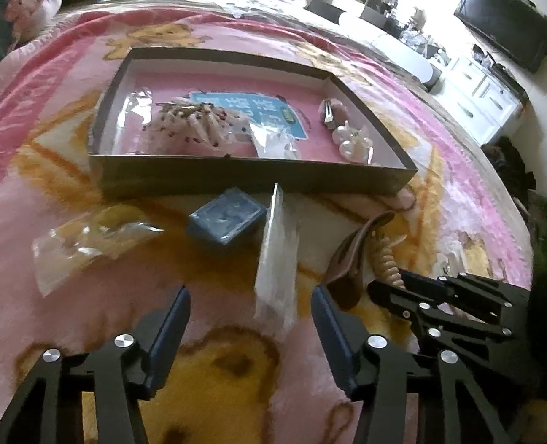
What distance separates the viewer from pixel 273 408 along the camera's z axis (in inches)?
4.35

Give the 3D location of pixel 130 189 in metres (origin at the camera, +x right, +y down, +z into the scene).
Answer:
(-0.096, -0.022, 0.157)

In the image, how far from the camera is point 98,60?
0.270 meters

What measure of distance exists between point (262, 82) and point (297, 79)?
0.060 metres

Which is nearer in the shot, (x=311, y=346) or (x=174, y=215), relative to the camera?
(x=311, y=346)

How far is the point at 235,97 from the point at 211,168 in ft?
0.531

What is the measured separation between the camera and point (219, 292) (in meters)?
0.144

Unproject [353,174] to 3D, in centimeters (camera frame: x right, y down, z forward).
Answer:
(7.0, -4.1, 21.6)

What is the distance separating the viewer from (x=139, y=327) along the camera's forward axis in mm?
79

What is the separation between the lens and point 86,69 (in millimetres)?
250

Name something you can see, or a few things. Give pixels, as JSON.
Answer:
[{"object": "clear packet", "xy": [277, 267]}]

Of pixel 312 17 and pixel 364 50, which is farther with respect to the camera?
pixel 312 17

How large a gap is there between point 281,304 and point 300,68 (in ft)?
1.155

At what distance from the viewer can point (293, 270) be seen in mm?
153

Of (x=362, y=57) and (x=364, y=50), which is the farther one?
(x=364, y=50)

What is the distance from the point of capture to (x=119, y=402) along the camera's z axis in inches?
1.78

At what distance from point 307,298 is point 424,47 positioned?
2227mm

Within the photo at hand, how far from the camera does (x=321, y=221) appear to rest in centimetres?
20.8
